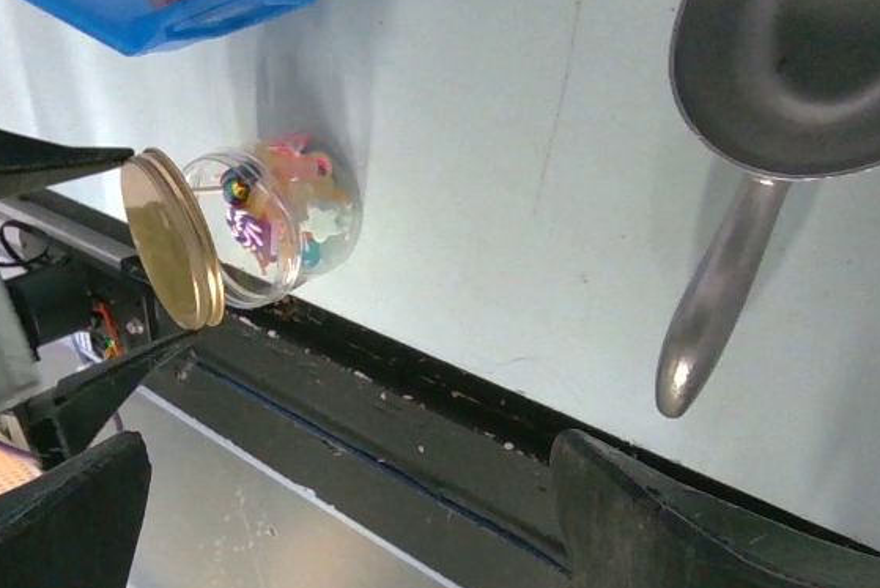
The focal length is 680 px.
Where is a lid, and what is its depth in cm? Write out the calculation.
Pixel: (170, 232)
Edge pixels: (137, 155), (209, 325)
Apparent size = √((209 − 137)² + (325 − 155)²) = 185 px
Real size ≈ 7.9 cm
Depth = focal length × real size / apparent size = 680 × 7.9 / 185 = 29.0 cm
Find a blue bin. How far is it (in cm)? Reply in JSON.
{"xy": [147, 16], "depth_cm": 33.8}
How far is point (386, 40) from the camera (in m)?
0.318
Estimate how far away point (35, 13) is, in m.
0.499
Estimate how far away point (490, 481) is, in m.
0.381
